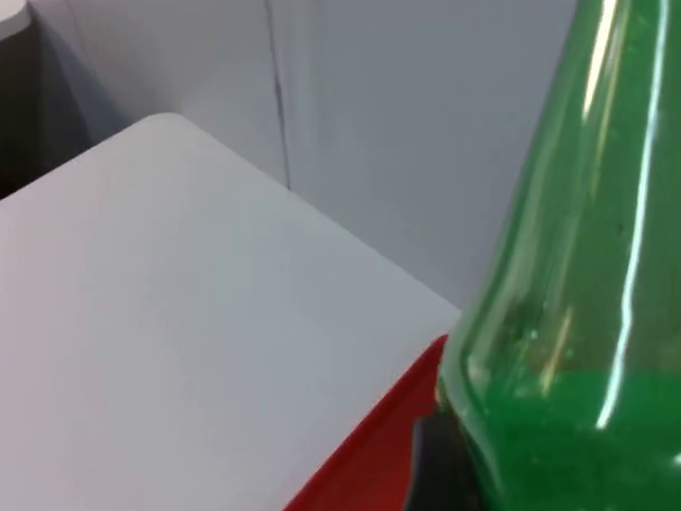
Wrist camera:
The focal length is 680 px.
Question: If I'm looking through this camera, how far away is point (238,456)?
Answer: ~553 mm

Question: What is the depth value of point (153,134)?
Answer: ~802 mm

Question: How far does the camera sit from point (78,65)?
Answer: ~977 mm

Question: What's the camera's distance to point (11,7)?
Answer: ~962 mm

Question: Along the viewing direction, how far away is point (359,158)?
Answer: ~590 mm

Question: How far from the camera would you say point (247,334) is?
Answer: ~626 mm

Question: I'm wondering how far point (78,65) is from point (359,158).
Answer: ~575 mm

